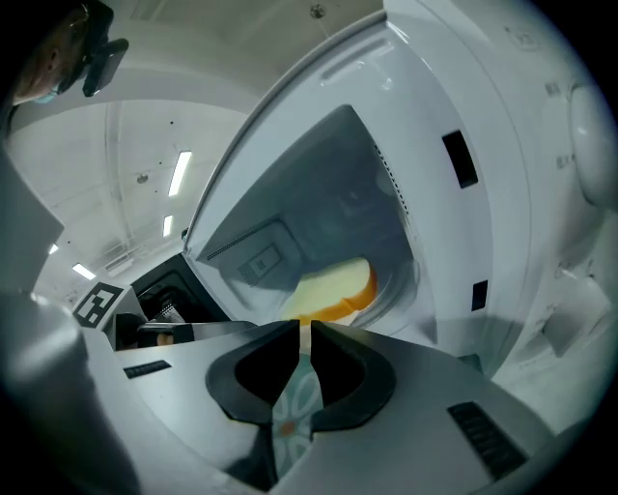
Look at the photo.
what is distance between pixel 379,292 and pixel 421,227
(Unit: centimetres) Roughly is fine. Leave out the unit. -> 14
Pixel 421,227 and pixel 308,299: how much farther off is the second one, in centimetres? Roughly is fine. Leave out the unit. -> 14
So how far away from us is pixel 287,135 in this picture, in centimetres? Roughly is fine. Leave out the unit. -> 6
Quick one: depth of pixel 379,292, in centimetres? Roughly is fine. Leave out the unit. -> 17
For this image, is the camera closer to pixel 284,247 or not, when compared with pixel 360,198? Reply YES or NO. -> NO
